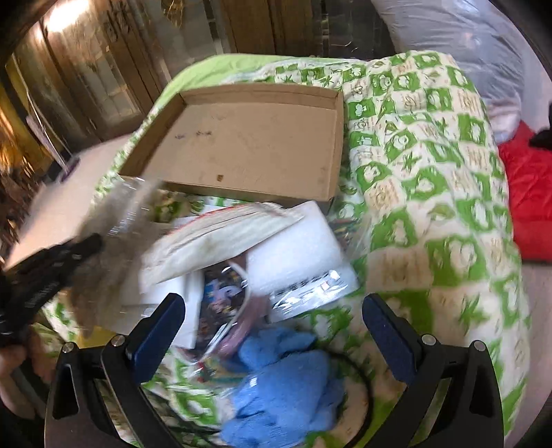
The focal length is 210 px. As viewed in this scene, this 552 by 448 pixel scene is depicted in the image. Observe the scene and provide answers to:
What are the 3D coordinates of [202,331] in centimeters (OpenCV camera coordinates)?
(-5.7, 7.8, 15.1)

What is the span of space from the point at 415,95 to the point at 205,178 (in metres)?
0.310

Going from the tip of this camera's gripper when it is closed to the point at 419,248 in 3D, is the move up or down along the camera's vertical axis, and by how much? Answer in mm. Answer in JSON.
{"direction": "up", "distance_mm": 26}

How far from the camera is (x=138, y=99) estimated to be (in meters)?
1.024

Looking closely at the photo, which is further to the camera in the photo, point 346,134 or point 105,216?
point 346,134

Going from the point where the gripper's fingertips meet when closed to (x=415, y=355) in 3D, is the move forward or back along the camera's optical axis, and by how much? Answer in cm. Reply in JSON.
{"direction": "back", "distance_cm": 7.6}

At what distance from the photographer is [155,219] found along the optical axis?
0.249m

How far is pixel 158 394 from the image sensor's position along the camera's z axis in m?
0.151

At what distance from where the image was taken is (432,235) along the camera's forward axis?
0.120m

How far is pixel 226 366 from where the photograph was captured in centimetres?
14.0

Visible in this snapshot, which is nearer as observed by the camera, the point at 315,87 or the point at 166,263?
the point at 166,263

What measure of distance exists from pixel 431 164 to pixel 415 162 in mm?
19

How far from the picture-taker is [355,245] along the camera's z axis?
176mm

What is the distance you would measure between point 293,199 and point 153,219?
0.183 m

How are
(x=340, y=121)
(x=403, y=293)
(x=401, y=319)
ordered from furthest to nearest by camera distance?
1. (x=340, y=121)
2. (x=403, y=293)
3. (x=401, y=319)

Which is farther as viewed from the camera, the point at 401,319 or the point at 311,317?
the point at 311,317

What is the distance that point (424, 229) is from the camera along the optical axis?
0.128m

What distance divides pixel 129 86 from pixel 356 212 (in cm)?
157.3

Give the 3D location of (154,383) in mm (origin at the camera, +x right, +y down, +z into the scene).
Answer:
(-126, 158, 157)

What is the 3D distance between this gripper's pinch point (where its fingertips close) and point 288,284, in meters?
0.023

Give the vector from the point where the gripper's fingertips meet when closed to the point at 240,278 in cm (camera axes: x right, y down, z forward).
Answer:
(-2.7, -0.1, 3.5)

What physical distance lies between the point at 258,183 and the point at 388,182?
0.481 feet

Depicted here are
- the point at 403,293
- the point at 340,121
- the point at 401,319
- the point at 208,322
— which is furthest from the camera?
the point at 340,121

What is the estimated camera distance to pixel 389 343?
0.232ft

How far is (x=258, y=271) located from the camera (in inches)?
6.36

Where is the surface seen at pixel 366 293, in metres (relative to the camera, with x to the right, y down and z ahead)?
(0.068, 0.044, 0.142)

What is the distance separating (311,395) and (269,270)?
0.318ft
